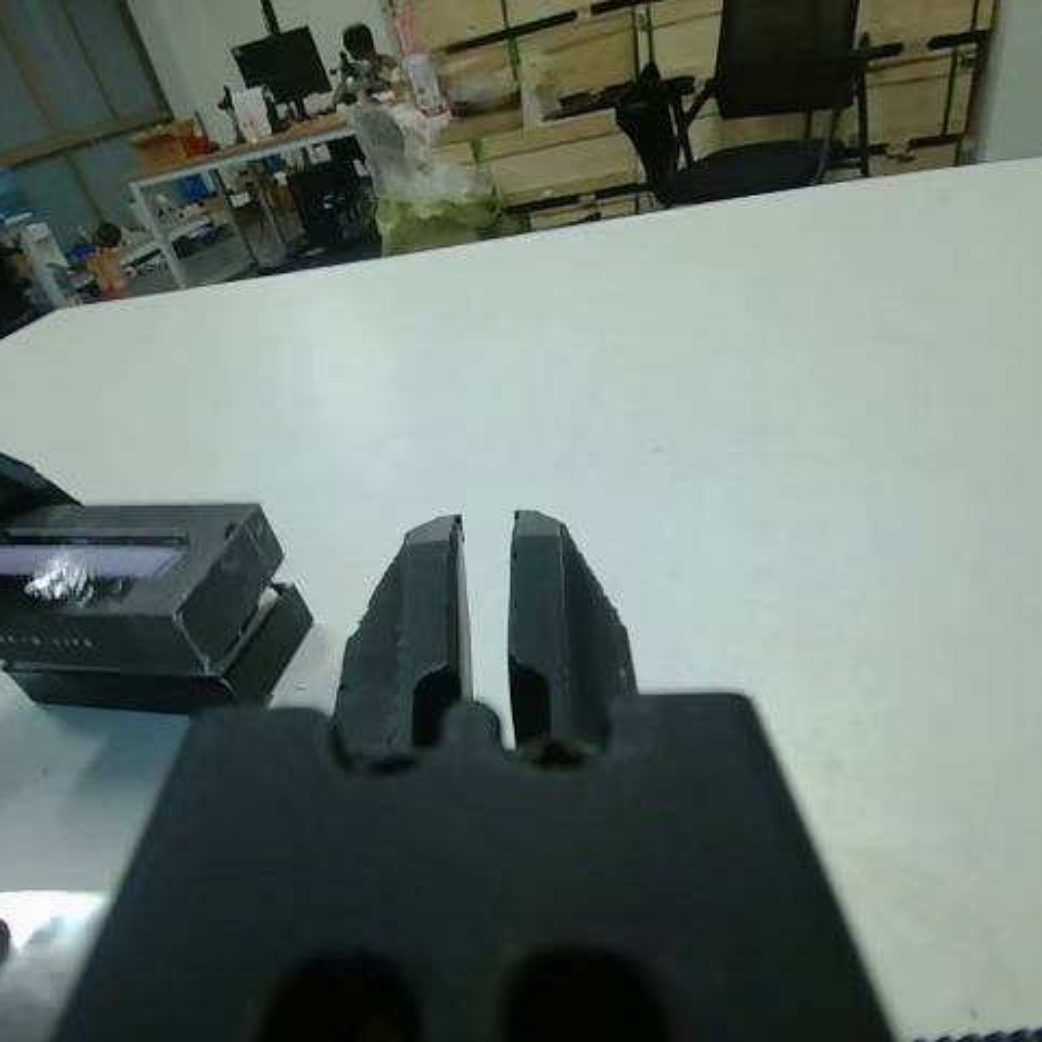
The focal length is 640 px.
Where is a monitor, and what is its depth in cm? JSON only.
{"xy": [281, 64], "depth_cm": 341.9}
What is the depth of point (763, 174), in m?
1.88
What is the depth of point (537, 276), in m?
0.54
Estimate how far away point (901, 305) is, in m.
0.36
